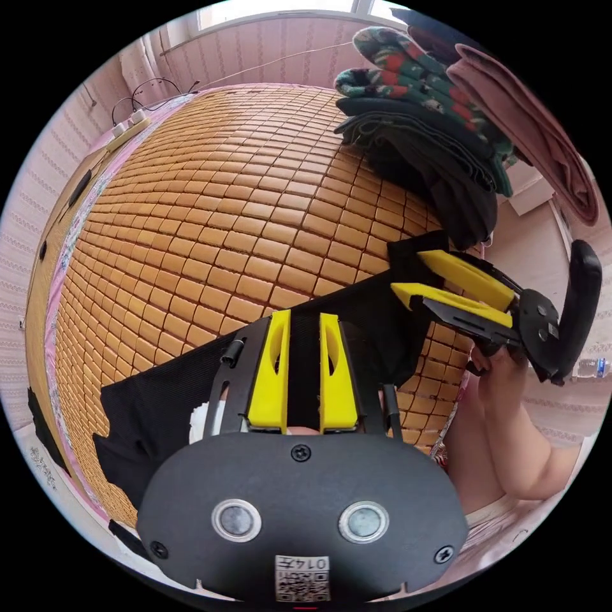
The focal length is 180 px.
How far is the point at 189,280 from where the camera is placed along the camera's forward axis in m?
0.190

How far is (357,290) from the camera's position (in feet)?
0.556
